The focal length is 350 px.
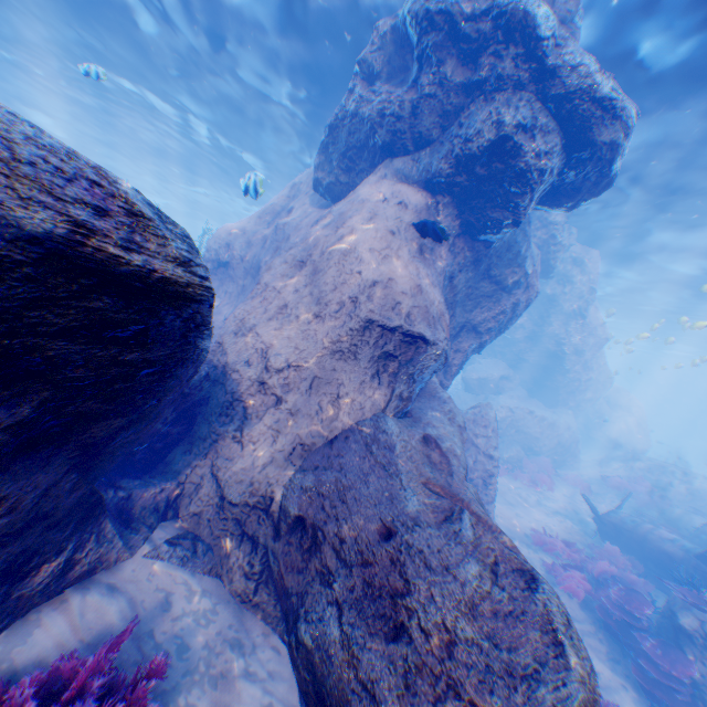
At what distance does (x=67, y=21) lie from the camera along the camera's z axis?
1258cm

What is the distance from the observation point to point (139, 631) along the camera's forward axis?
365 centimetres

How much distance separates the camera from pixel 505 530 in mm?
12703

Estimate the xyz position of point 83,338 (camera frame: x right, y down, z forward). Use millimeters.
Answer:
(-1840, -102, 2408)

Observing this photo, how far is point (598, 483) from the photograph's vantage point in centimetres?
2028

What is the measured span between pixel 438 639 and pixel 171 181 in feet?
112

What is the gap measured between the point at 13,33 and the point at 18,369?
2105 centimetres

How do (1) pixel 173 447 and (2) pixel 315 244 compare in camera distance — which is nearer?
(1) pixel 173 447

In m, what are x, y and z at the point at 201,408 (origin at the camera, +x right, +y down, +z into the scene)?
(-2.50, 0.90, 5.83)

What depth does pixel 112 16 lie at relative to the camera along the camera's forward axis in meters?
11.7

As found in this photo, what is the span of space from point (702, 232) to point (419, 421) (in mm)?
17336

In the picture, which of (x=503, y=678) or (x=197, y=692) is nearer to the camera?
(x=503, y=678)

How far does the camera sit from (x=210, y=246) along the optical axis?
1223cm

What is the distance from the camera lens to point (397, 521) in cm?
396

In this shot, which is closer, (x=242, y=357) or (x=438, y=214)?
(x=242, y=357)

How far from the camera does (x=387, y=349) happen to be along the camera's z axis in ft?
20.1

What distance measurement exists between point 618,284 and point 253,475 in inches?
1108

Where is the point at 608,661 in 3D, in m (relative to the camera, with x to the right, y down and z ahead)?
(6.26, 7.57, 8.70)

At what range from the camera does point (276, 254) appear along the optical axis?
33.2 ft

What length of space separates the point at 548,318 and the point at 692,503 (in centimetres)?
1120

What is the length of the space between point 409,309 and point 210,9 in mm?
11382

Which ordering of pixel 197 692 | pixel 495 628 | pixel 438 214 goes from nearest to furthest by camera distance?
pixel 495 628 → pixel 197 692 → pixel 438 214

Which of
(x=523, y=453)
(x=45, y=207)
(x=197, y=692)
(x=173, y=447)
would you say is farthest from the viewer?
(x=523, y=453)
